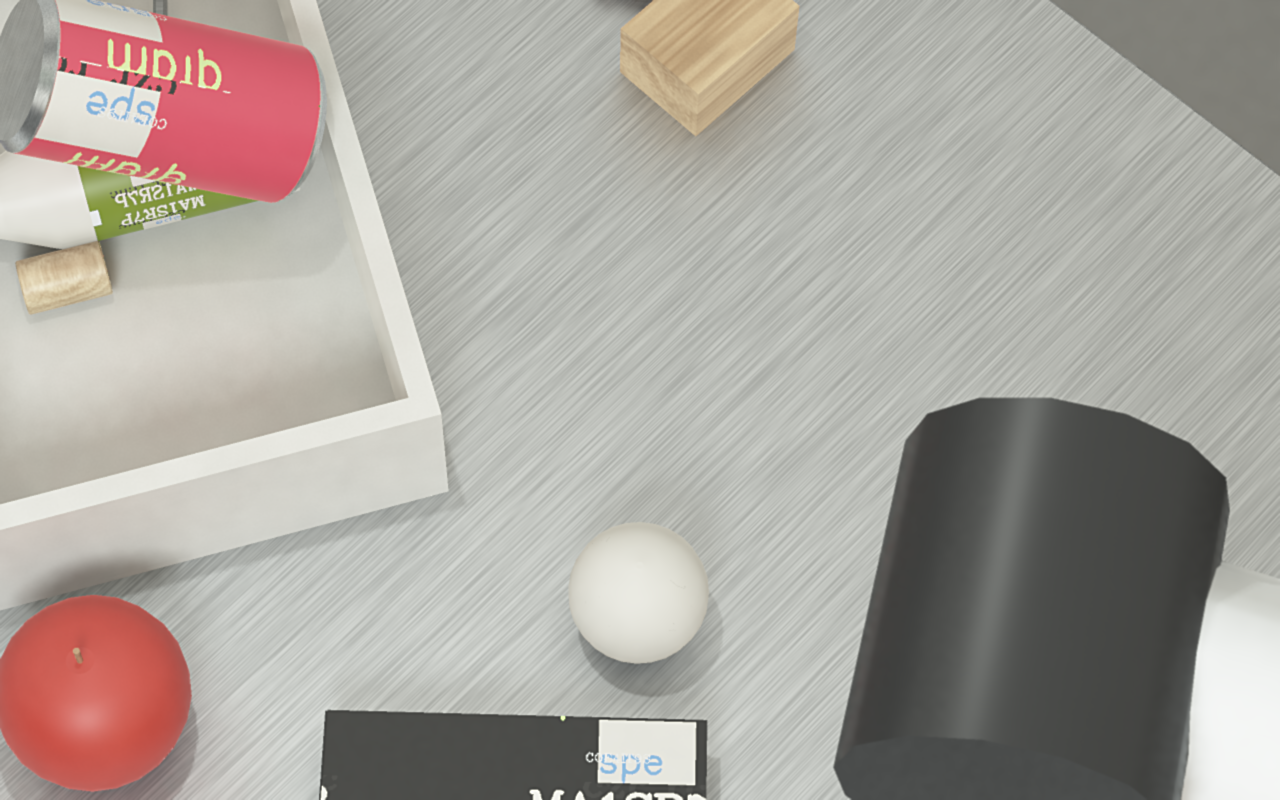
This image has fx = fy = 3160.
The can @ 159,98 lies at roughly 1.24 metres from the camera.
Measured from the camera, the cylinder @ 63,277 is 1.34 metres away.
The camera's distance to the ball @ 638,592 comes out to 1.25 metres.
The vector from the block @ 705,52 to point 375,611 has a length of 0.29 metres.
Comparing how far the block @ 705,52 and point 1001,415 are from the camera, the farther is the block @ 705,52.
